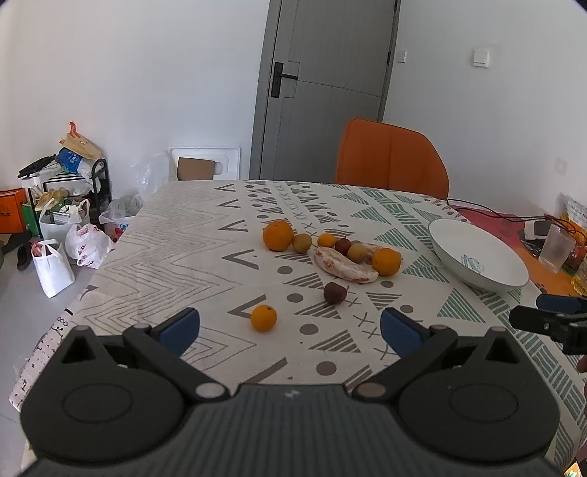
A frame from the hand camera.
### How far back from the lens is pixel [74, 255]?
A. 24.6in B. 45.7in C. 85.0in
B.

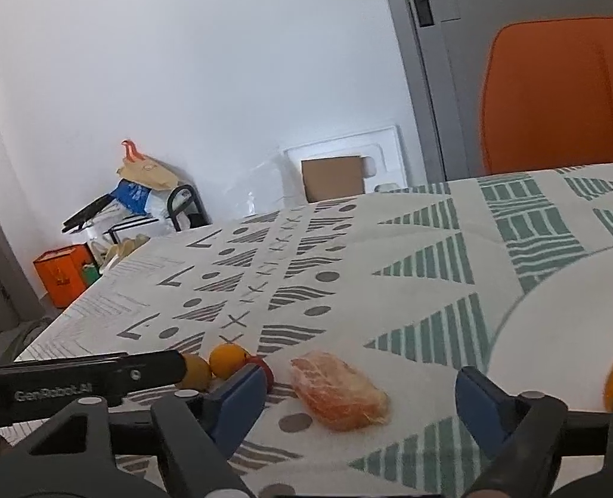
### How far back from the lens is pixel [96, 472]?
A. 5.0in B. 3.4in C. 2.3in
C.

